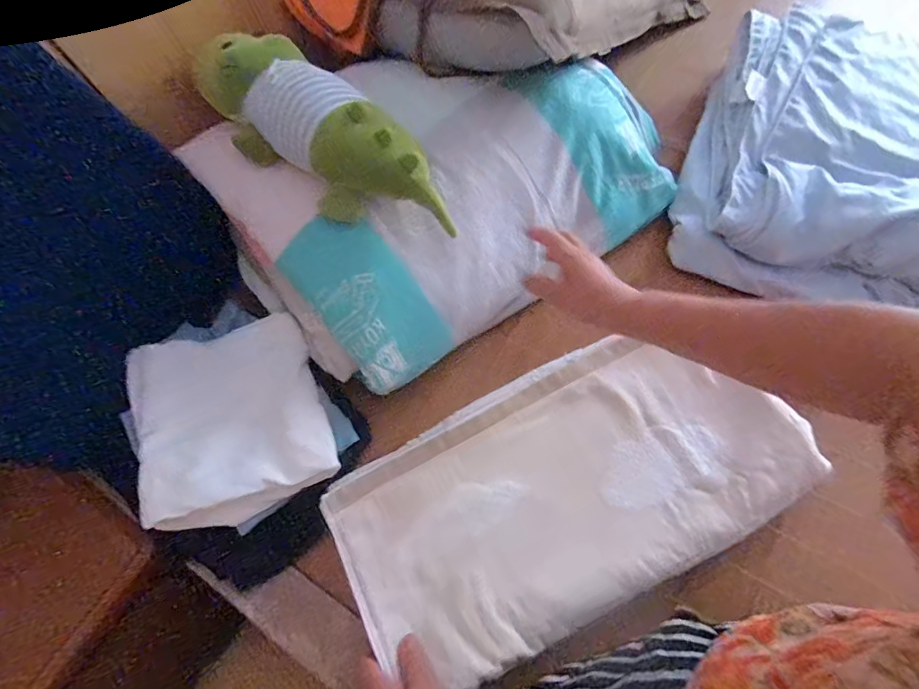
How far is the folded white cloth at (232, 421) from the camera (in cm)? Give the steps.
Opposite edges: (137, 487), (335, 438)
True size ~ 24.1 cm
Size in pixels = sqrt((335 - 137)**2 + (487 - 438)**2) = 204 px
Focal length ~ 460 px
Depth = focal length * true size / size in pixels = 460 * 24.1 / 204 = 54.3 cm
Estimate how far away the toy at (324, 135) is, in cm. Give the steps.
Opposite edges: (201, 48), (454, 238)
True size ~ 36.9 cm
Size in pixels = sqrt((454 - 201)**2 + (238 - 48)**2) = 316 px
Depth = focal length * true size / size in pixels = 460 * 36.9 / 316 = 53.7 cm
